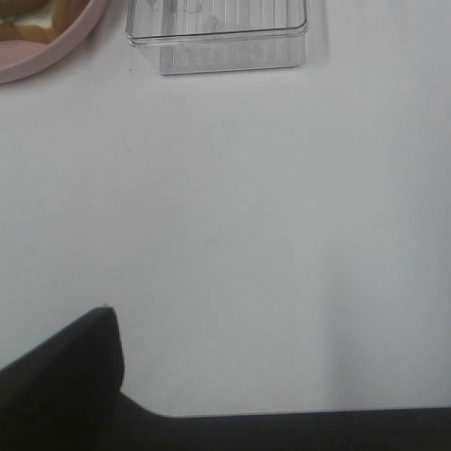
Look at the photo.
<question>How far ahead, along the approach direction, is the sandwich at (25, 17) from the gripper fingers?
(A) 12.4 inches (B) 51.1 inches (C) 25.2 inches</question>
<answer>A</answer>
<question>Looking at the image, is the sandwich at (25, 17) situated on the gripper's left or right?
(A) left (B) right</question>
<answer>A</answer>
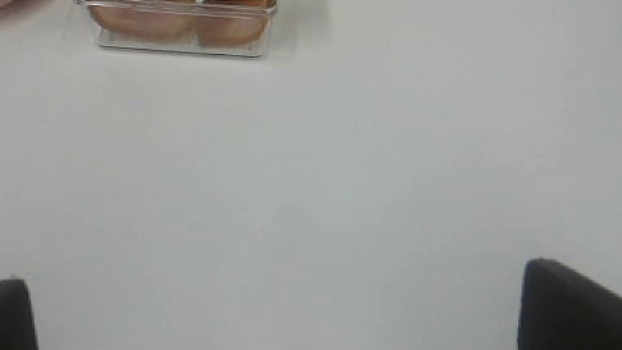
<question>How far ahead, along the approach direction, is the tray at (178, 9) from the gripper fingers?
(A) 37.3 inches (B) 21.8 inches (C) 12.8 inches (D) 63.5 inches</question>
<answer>C</answer>
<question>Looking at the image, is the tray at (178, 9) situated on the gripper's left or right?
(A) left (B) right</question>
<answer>A</answer>
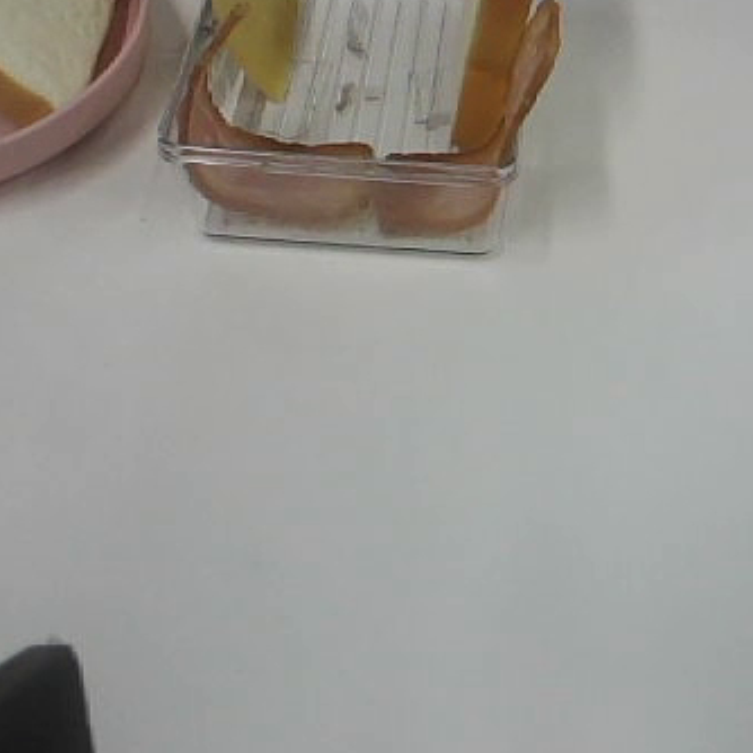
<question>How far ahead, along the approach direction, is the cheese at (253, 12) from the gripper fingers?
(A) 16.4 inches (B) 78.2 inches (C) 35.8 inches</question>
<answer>A</answer>
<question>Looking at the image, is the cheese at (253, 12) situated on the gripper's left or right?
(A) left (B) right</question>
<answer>A</answer>
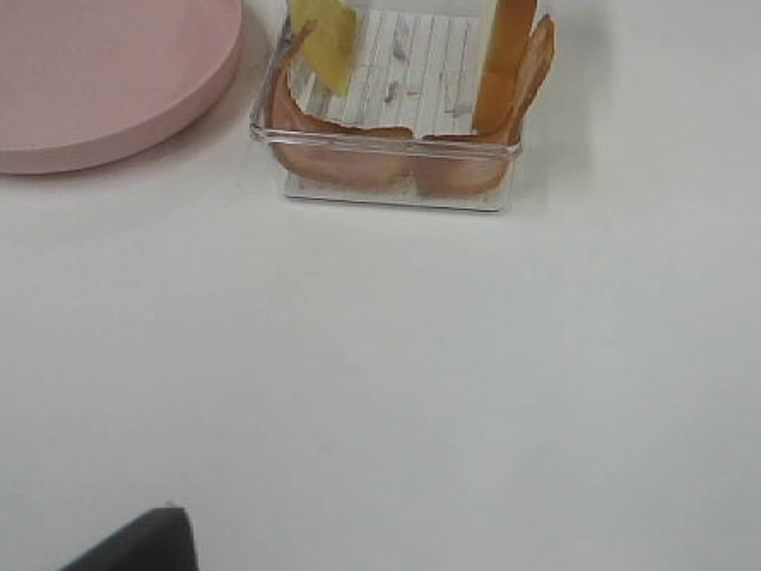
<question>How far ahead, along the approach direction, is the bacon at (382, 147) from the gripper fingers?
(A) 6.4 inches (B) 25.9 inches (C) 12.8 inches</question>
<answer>C</answer>
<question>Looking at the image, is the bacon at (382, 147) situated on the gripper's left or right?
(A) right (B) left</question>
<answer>B</answer>
